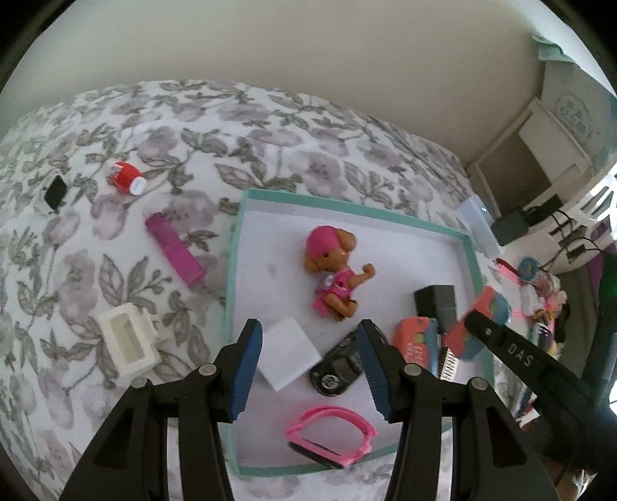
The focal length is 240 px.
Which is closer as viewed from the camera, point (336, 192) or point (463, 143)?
point (336, 192)

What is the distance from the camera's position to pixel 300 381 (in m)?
0.176

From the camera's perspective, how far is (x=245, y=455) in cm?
13.9

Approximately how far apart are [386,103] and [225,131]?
1.073 feet

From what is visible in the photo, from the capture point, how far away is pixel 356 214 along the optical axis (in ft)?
0.778

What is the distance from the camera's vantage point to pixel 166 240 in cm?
18.1

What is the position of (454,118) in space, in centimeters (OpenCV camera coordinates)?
(32.8, -32.9, 37.9)

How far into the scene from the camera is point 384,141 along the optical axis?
346mm

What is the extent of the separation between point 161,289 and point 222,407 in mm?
148

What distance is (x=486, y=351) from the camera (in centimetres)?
22.0

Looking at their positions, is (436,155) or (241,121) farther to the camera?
(436,155)

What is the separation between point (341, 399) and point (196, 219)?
209 mm

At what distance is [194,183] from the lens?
21.8cm

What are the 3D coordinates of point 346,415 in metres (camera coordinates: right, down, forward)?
(0.031, 0.119, 0.159)

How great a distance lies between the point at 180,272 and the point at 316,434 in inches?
6.99

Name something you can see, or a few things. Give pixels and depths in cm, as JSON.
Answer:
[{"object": "black block", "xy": [436, 305], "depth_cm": 20.7}, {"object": "purple stick", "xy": [176, 249], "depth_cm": 18.1}, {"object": "red-and-white bottle", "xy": [125, 177], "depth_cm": 17.8}, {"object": "coral-and-blue toy", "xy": [415, 341], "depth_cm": 19.0}, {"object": "white square", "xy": [289, 355], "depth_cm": 15.5}, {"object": "white plastic holder", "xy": [129, 343], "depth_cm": 14.0}]

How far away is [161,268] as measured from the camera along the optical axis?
0.179m

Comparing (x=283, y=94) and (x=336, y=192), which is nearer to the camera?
(x=336, y=192)
